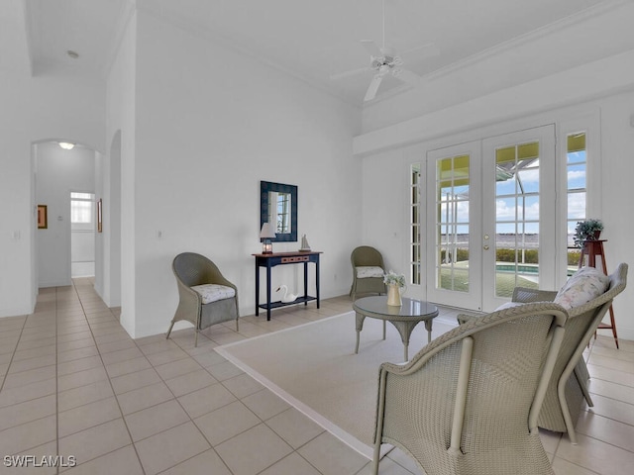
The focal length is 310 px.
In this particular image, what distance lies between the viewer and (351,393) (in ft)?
7.50

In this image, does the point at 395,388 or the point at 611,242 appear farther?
the point at 611,242

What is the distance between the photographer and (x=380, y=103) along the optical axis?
5.73 metres

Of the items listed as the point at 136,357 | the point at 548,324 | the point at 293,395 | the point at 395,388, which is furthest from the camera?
the point at 136,357

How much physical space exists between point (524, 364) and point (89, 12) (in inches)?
198

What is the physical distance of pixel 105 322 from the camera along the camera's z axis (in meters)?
4.07

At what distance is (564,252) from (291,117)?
4116 mm

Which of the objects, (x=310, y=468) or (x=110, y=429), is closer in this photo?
(x=310, y=468)

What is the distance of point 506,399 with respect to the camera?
1120mm

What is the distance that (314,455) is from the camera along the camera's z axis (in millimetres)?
1655

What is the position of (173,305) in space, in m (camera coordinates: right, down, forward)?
(-1.71, 0.81, 3.72)

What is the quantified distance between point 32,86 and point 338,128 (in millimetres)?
4550

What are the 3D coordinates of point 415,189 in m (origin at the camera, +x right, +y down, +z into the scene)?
(1.67, -0.81, 5.27)

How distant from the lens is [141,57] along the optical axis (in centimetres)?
342

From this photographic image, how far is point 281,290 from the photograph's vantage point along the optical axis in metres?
4.62

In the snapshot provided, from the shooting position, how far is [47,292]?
6.02m

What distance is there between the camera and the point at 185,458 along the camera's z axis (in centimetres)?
163

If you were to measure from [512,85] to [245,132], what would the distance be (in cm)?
362

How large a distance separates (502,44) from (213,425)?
5.26 m

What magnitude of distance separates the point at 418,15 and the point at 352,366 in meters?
3.84

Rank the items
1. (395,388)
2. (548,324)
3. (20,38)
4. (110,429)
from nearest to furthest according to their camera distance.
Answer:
(548,324), (395,388), (110,429), (20,38)

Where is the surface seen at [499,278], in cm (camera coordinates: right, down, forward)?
(247, 56, 422)

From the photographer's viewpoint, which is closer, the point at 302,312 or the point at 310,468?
the point at 310,468
